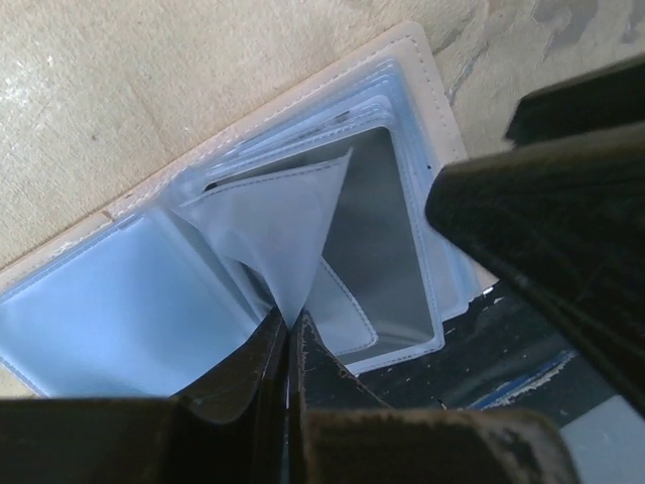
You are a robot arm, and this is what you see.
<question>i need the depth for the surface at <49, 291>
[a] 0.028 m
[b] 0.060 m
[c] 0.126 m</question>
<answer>c</answer>
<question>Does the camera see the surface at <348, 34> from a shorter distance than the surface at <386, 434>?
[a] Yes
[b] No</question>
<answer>b</answer>
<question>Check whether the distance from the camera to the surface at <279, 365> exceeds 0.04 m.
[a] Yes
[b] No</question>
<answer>a</answer>
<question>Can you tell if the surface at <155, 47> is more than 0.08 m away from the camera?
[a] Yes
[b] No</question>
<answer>a</answer>
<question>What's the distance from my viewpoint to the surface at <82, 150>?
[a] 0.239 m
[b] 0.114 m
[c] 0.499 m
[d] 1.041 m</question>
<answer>b</answer>
